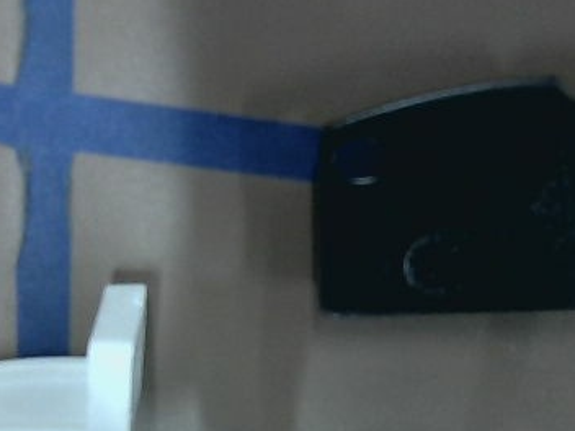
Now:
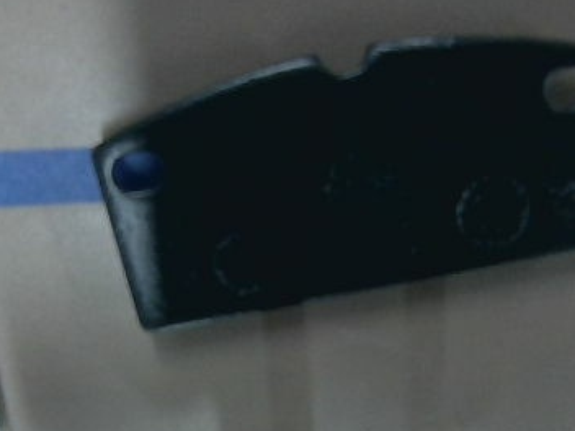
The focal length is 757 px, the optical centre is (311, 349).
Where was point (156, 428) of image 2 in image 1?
[292, 408]
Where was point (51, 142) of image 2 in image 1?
[266, 113]
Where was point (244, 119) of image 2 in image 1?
[473, 126]
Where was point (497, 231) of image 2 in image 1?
out of view
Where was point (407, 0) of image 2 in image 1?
out of view
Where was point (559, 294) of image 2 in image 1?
out of view
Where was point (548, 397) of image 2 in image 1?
out of view
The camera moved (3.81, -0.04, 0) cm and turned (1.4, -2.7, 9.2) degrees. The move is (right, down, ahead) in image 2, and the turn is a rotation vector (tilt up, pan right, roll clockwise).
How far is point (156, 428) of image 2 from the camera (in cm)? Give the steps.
Match in image 1: (292, 408)
Lens distortion: small
Corrected for the turn = (292, 408) rotated by (-1.4, 2.7, -9.2) degrees = (339, 426)
Shift in x = 339 - 156 = 183 px
Pixels from centre = 339 - 311 = 28 px
Depth = (focal length * move right - pixels from centre * move ahead) / shift = (757 * 3.81 - 28 * 0) / 183 = (2884.17 - 0) / 183 = 2884.17 / 183 = 15.8 cm
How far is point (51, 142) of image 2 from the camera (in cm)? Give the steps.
Match in image 1: (266, 113)
Lens distortion: small
Corrected for the turn = (266, 113) rotated by (-1.4, 2.7, -9.2) degrees = (266, 141)
Shift in x = 266 - 51 = 215 px
Pixels from centre = 266 - 311 = -45 px
Depth = (focal length * move right - pixels from centre * move ahead) / shift = (757 * 3.81 - (-45) * 0) / 215 = (2884.17 - 0) / 215 = 2884.17 / 215 = 13.4 cm
